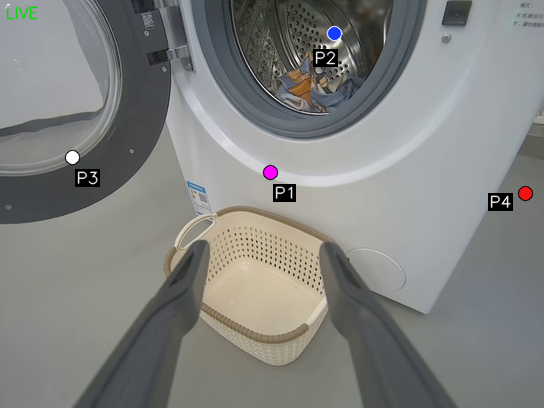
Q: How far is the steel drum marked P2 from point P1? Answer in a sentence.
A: In the real scene, the steel drum marked P2 and point P1 are separated by 39.0 centimetres, point to point.
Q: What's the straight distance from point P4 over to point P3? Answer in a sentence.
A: The actual distance between point P4 and point P3 is close to 105.6 centimetres.
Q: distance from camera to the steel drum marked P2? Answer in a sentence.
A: The steel drum marked P2 is at a depth of 64.3 centimetres.
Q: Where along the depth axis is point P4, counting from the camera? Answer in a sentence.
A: Point P4 appears at a camera distance of 77.2 centimetres.
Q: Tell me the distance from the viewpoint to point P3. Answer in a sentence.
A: From where the picture was taken, point P3 is about 40.2 centimetres away.
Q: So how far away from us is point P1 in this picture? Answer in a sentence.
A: The camera sees point P1 at a depth of 50.5 centimetres.
